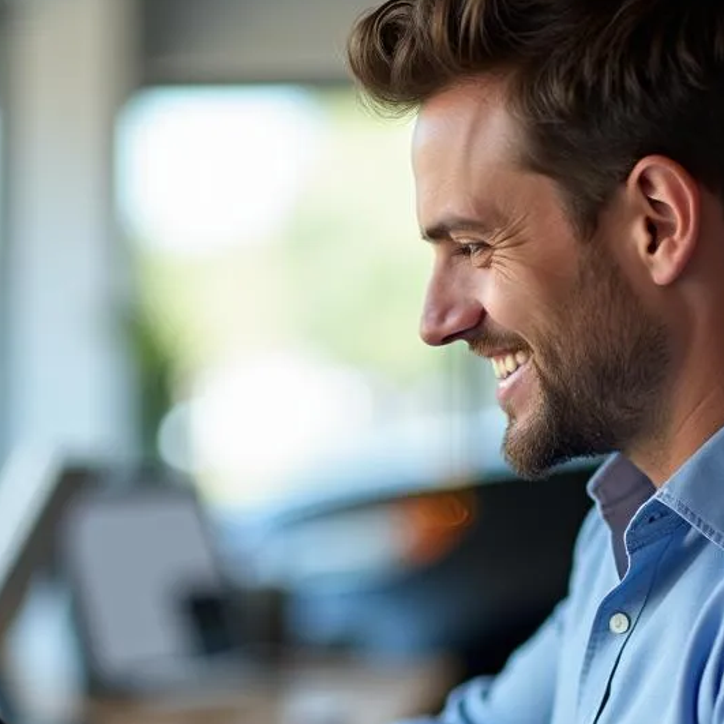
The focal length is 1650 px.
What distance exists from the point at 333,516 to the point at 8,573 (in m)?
1.11

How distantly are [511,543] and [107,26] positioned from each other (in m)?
3.15

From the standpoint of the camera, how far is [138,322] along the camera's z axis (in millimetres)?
5668

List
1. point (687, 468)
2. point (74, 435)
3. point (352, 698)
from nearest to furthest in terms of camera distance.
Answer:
point (687, 468)
point (352, 698)
point (74, 435)

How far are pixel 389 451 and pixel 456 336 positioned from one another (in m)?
5.08

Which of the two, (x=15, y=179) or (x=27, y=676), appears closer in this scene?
(x=27, y=676)

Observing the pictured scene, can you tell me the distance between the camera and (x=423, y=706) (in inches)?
113

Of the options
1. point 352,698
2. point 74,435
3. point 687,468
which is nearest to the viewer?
point 687,468

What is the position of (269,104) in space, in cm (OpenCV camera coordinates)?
(-35, -96, 624)

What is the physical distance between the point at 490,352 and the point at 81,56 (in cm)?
483

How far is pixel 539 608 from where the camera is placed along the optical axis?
325 cm

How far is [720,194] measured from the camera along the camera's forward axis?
1.18 metres

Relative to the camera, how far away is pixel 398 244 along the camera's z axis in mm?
6530

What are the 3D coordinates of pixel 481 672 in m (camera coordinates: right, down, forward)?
(0.25, 0.63, 3.34)

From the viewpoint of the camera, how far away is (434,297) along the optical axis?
1.30 m

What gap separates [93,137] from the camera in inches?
232

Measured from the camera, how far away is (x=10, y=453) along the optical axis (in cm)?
597

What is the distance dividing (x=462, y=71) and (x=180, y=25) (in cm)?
502

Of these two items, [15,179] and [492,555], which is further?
[15,179]

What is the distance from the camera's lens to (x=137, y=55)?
235 inches

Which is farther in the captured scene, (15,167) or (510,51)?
(15,167)

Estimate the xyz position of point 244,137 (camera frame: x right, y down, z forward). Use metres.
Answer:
(-0.44, -0.84, 6.30)

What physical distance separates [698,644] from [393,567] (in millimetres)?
2412
